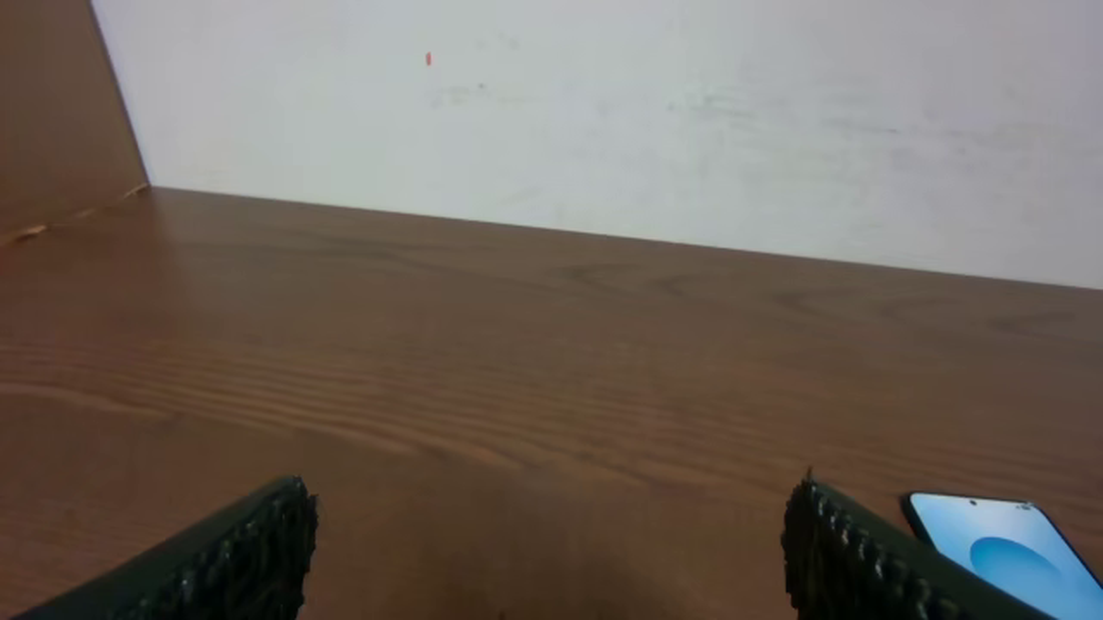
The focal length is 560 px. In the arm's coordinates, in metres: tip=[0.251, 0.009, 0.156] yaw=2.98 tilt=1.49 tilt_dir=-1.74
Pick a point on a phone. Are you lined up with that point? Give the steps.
Phone: at (993, 534)
Spot straight below the gripper: below the picture
Offset right in the picture ≈ 0.247 m
Offset up in the picture ≈ 0.129 m
Picture right, in the arm's axes = (cos(yaw), sin(yaw)) = (cos(2.98), sin(2.98)) = (-0.987, 0.161)
Picture up, in the arm's axes = (-sin(yaw), cos(yaw)) = (-0.161, -0.987)
Move = offset right × picture right + offset up × picture up = 0.247 × (-0.987, 0.161) + 0.129 × (-0.161, -0.987) = (-0.265, -0.088) m
Target = tip + move = (0.251, 0.009) + (-0.265, -0.088) = (-0.014, -0.079) m
Distance to move = √((-0.265)² + (-0.088)²) = 0.279 m
Lined up (within 0.02 m)? 0.279 ≥ 0.02, so no
